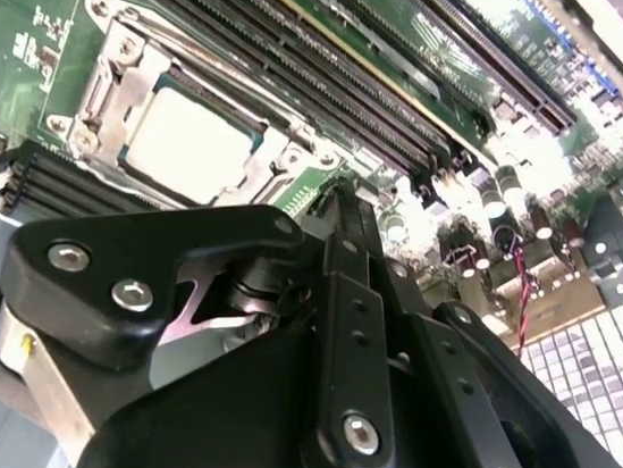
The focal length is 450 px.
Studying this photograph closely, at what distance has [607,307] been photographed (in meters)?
0.179

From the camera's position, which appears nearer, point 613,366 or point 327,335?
point 327,335

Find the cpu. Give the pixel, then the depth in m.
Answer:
(191,145), 0.174 m

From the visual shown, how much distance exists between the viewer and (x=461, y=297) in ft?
0.725

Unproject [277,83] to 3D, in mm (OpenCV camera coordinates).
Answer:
(-12, -53, 159)

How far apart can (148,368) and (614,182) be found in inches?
7.36

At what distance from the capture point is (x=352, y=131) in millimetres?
170

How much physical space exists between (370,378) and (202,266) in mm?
43

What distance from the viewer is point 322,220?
141 millimetres

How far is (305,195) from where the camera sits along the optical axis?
0.197m

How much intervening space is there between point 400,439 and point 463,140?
9.1cm

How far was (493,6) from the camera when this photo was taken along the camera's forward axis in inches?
5.45

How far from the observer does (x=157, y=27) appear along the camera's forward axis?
148 millimetres

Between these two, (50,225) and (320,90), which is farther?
(320,90)

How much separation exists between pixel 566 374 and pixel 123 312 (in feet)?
0.581

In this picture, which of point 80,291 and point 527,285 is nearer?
point 80,291

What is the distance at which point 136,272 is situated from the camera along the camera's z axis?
0.079 metres

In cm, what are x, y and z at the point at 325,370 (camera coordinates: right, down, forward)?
(0.2, 2.2, 7.3)
